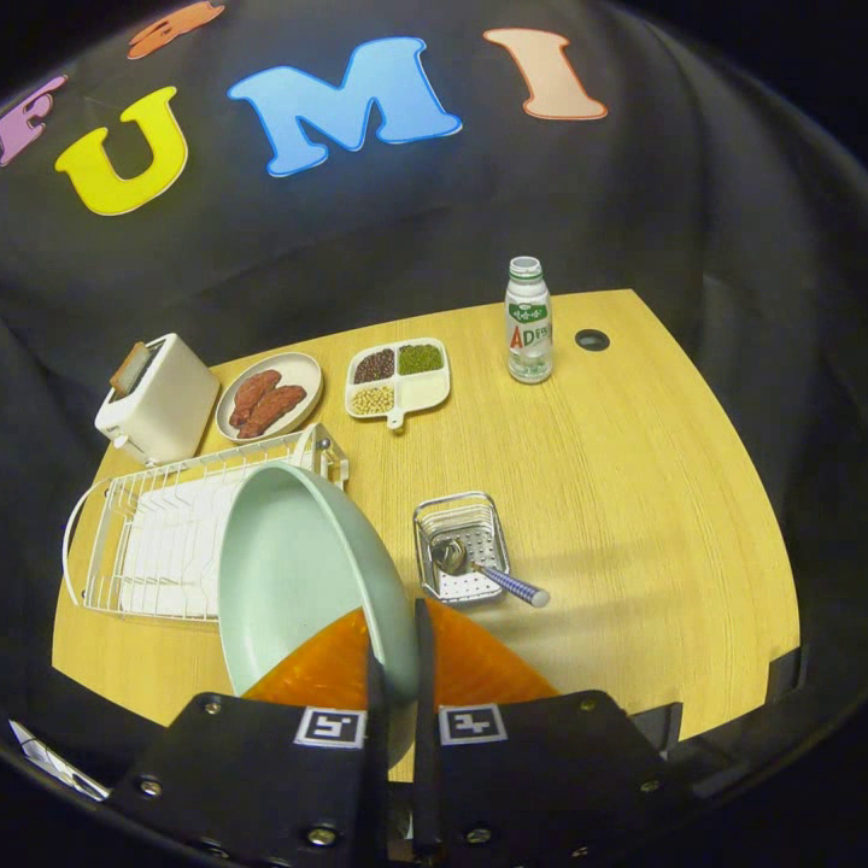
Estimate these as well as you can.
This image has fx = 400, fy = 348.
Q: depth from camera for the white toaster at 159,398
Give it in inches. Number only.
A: 20.6
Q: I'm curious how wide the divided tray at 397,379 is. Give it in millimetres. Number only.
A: 160
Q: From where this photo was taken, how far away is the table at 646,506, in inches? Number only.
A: 14.4
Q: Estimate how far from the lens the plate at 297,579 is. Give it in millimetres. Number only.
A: 205
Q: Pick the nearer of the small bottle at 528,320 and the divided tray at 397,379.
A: small bottle
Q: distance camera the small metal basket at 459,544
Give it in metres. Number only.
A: 0.371
